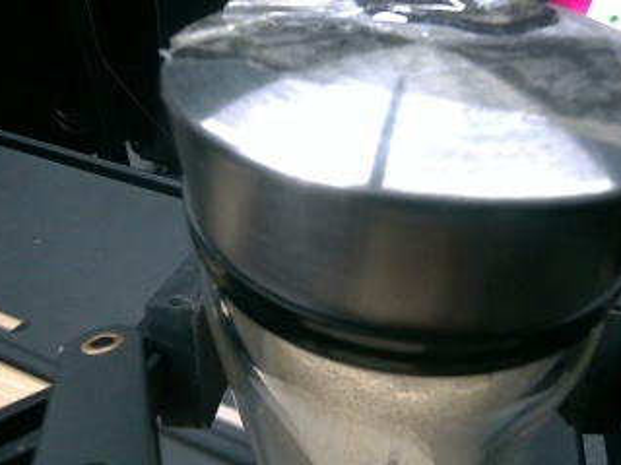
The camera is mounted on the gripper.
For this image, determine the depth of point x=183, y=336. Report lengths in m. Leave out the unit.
0.07
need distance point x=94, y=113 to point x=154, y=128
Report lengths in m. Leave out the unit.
0.21
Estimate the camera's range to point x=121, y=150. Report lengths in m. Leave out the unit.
1.63
